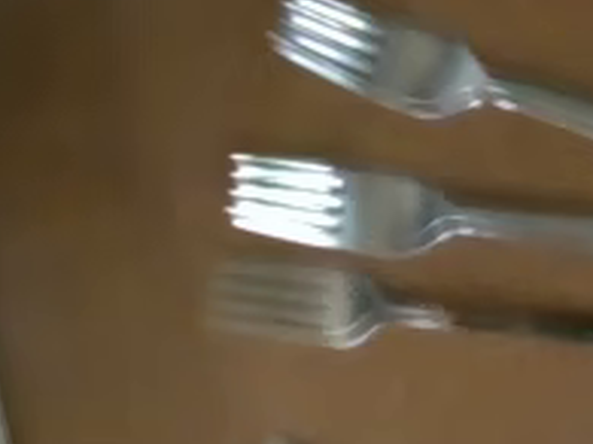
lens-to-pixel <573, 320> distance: 29.8cm
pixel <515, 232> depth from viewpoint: 30.7cm
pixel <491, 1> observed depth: 31.8cm
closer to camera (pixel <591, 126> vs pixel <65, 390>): Pixel <591, 126>
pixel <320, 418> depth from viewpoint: 32.1cm
